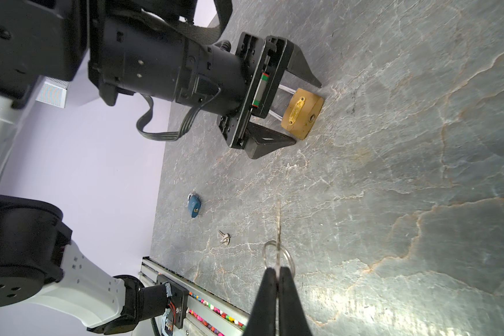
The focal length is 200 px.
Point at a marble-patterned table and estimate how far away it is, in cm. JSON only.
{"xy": [417, 151], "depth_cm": 17.4}
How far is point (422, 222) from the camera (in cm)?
16.3
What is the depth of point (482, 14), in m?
0.16
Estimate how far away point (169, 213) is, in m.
0.60
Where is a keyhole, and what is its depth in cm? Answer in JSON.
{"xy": [311, 118], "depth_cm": 25.7}
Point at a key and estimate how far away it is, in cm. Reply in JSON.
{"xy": [279, 229], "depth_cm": 26.3}
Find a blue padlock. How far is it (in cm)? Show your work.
Position in the image: (193, 205)
Opposite edges: (193, 217), (194, 193)
Apparent size = sqrt((194 - 193)^2 + (217 - 193)^2) = 24 px
Physical size: about 5.5 cm
Depth = focal length * physical size / apparent size = 200 * 5.5 / 24 = 45.8 cm
